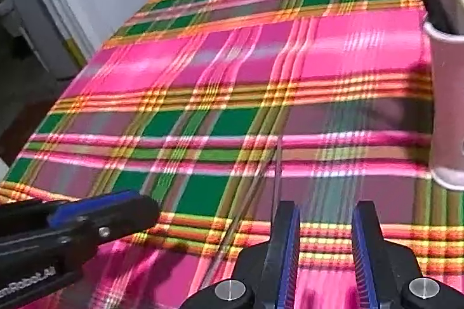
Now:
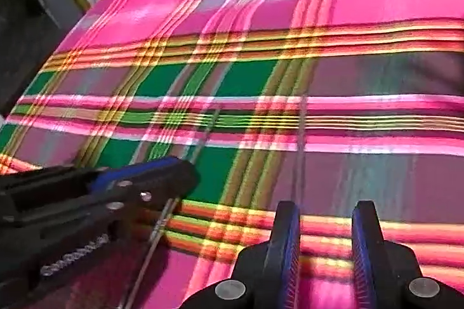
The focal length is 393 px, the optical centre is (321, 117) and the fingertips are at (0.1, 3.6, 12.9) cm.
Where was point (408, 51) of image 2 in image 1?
[361, 97]
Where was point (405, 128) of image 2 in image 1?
[356, 156]
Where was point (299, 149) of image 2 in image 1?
[276, 174]
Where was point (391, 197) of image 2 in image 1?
[345, 207]
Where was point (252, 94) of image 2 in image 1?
[240, 134]
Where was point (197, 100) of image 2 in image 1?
[195, 139]
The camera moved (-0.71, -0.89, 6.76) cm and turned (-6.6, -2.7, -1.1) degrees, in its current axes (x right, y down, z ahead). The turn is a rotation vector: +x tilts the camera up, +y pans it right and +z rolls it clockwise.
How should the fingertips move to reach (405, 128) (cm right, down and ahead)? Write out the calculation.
Same point in image 1: (356, 156)
Lens distortion: small
Corrected for the turn = (356, 156) rotated by (6.6, 2.7, 1.1) degrees = (374, 112)
Parallax in x = 374 - 405 = -31 px
Pixels from centre = 374 - 321 = 53 px
Depth = (focal length * move right - pixels from centre * move ahead) / parallax = (393 * (-0.71) - 53 * 6.76) / (-31) = (-279.03 - 358.28) / (-31) = -637.31 / (-31) = 20.6 cm
Right of the camera = (x - centre x) * depth / focal length = (405 - 321) * 20.6 / 393 = 4.4 cm
Down from the camera = (y - centre y) * depth / focal length = (128 - 117) * 20.6 / 393 = 0.6 cm
From the fingertips = (right, down, depth) - fingertips = (4.4, 0.6, 20.6) - (0.1, 3.6, 12.9) = (4.3, -3.0, 7.7) cm
Between the fingers? no
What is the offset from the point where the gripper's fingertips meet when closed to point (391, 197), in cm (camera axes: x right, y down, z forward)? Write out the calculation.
Same point in image 1: (345, 207)
Lens distortion: small
Corrected for the turn = (345, 207) rotated by (6.6, 2.7, 1.1) degrees = (362, 161)
Parallax in y = 161 - 197 = -36 px
Pixels from centre = 161 - 117 = 44 px
Depth = (focal length * move down - pixels from centre * move ahead) / parallax = (393 * (-0.89) - 44 * 6.76) / (-36) = (-349.77 - 297.44) / (-36) = -647.21 / (-36) = 18.0 cm
Right of the camera = (x - centre x) * depth / focal length = (391 - 321) * 18.0 / 393 = 3.2 cm
Down from the camera = (y - centre y) * depth / focal length = (197 - 117) * 18.0 / 393 = 3.7 cm
From the fingertips = (right, down, depth) - fingertips = (3.2, 3.7, 18.0) - (0.1, 3.6, 12.9) = (3.1, 0.1, 5.1) cm
Between the fingers? no
